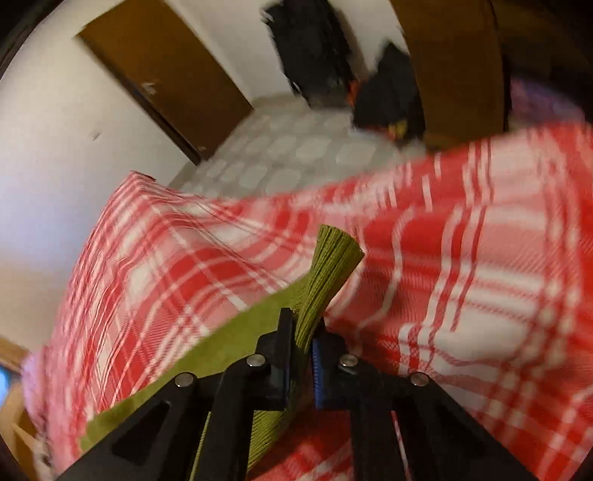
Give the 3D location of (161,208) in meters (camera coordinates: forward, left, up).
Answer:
(0.390, 0.259, 0.064)

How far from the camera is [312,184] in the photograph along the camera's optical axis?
3.724 ft

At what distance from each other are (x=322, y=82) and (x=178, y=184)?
155.9 cm

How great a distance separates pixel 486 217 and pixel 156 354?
0.959 feet

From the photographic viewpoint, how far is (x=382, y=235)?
6.75 inches

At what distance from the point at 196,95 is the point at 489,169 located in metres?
2.286

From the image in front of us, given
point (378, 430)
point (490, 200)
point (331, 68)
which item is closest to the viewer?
point (378, 430)

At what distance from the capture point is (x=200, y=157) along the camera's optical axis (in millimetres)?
1990

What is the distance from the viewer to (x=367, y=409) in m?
0.050

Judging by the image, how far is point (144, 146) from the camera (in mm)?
1623

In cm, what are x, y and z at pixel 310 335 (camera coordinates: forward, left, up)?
(9.7, -0.6, -4.2)

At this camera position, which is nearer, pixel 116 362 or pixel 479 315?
pixel 479 315

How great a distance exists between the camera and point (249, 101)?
2.170 m

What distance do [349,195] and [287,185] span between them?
39.05 inches

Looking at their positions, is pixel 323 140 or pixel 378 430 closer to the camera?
pixel 378 430

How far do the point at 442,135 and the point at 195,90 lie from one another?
201.7 cm

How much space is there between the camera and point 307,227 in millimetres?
254

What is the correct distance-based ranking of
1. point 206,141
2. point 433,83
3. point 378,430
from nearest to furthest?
point 378,430 < point 433,83 < point 206,141

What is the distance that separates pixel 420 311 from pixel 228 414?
0.383ft

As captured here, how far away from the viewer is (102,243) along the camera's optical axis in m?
0.491

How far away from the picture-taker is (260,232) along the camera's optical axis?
0.959 ft

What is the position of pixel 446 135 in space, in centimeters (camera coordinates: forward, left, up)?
(68.3, -56.6, 41.2)

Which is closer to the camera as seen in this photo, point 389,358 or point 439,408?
point 439,408
